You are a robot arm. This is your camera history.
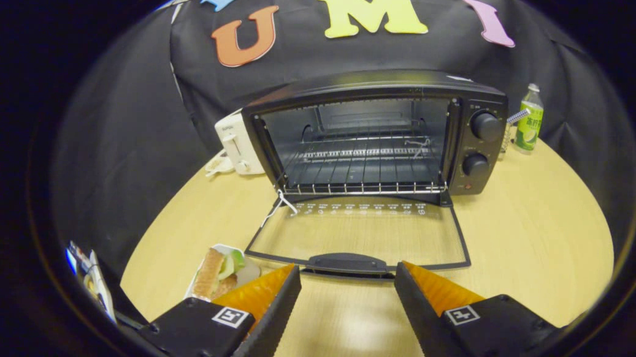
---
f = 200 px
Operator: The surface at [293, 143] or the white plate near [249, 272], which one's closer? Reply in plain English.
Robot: That's the white plate near [249, 272].
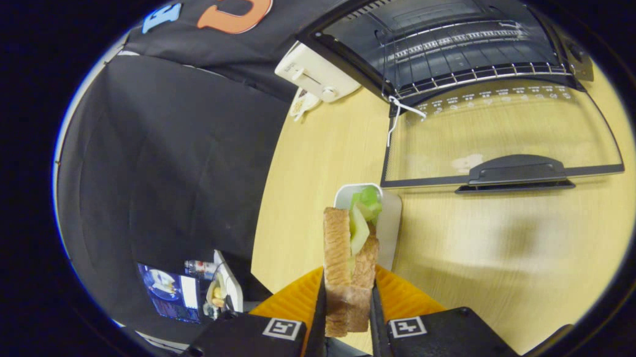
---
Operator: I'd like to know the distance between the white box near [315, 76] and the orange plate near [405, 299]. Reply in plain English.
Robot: Estimated: 37.3 centimeters.
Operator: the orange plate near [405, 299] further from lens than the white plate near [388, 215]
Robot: No.
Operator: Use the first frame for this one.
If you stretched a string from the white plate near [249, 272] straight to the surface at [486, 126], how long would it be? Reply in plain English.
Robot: Roughly 33.5 centimeters.
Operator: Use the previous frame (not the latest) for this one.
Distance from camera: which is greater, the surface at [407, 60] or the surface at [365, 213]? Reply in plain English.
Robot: Probably the surface at [407, 60].
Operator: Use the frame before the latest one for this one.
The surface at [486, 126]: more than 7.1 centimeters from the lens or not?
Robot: Yes.
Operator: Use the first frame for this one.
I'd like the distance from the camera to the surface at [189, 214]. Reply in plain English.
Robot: Depth: 38.9 centimeters.
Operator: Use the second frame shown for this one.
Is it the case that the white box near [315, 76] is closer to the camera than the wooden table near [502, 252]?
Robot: No.
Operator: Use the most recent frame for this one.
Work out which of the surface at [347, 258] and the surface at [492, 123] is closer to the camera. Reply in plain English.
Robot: The closer one is the surface at [347, 258].
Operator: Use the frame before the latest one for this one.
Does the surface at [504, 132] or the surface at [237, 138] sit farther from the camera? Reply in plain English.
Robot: The surface at [237, 138] is the farther one.
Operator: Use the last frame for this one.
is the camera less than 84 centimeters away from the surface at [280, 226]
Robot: Yes.
